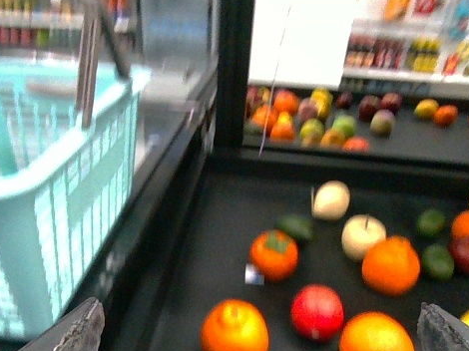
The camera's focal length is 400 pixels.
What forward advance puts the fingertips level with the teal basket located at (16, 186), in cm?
16.6 cm.
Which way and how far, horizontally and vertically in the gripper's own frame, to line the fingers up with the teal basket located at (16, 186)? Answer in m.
Left: 0.147 m; down: 0.037 m.
